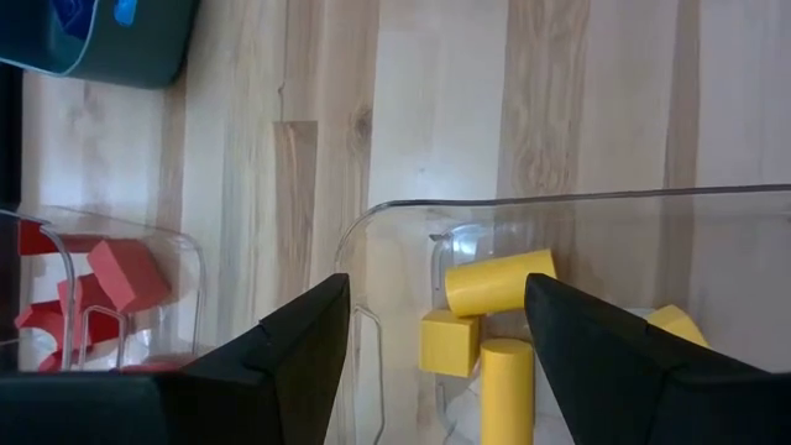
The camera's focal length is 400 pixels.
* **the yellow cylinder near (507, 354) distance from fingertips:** 14.1 cm.
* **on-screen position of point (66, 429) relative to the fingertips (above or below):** Below.
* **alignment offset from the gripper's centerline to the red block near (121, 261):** 23.8 cm left; 8.2 cm down.
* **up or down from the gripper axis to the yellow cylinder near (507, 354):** Down.
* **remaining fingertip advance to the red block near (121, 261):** 19.8 cm.
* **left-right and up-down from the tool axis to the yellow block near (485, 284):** 3.8 cm right; 5.3 cm down.
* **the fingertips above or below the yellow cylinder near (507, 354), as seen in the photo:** Above.
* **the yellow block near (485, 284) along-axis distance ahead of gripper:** 10.5 cm.
